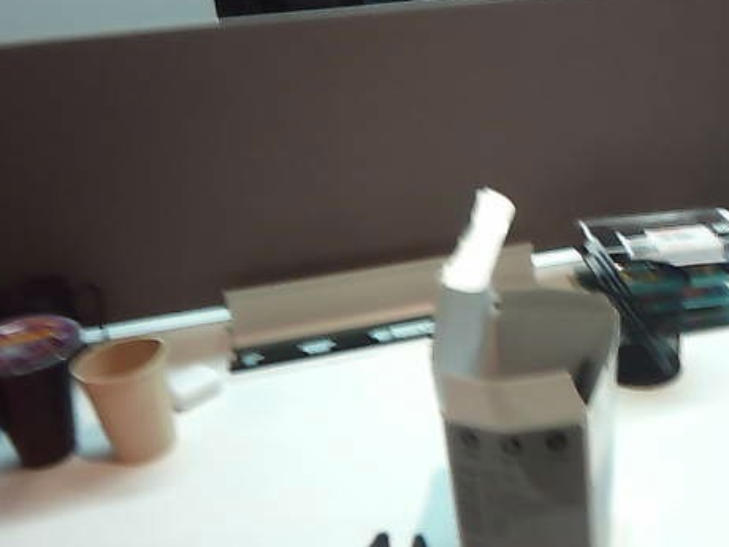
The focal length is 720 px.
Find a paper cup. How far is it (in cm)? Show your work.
Pixel: (122, 374)
Edge pixels: (116, 342), (129, 461)
Apparent size = sqrt((129 - 116)^2 + (461 - 342)^2) = 120 px
True size ≈ 10.5 cm
Depth = focal length * true size / apparent size = 720 * 10.5 / 120 = 63.0 cm
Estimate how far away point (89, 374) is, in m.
0.613
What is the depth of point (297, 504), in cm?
56.7
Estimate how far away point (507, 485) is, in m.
0.385
